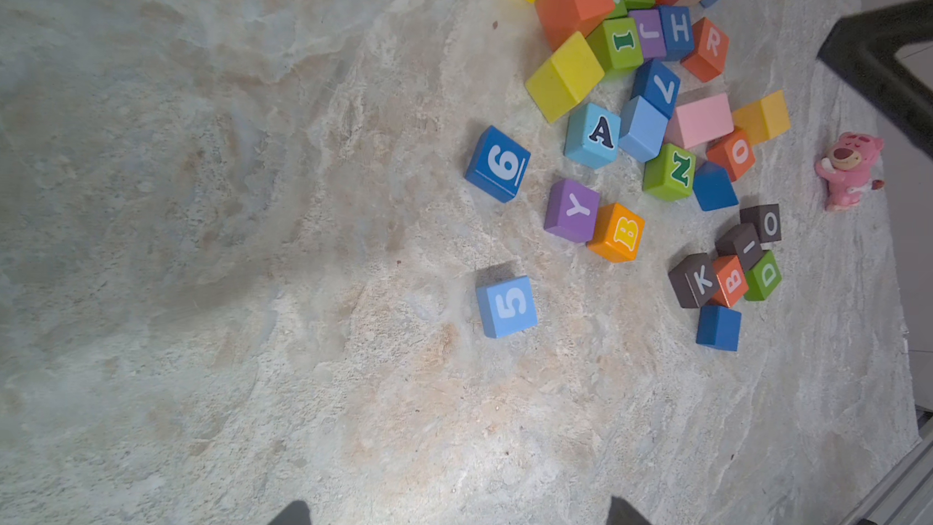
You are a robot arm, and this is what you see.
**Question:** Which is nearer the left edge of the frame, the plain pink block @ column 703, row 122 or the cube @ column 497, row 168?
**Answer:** The cube.

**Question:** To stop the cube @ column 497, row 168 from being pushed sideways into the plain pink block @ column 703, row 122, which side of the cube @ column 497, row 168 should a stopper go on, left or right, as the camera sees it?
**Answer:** Right.

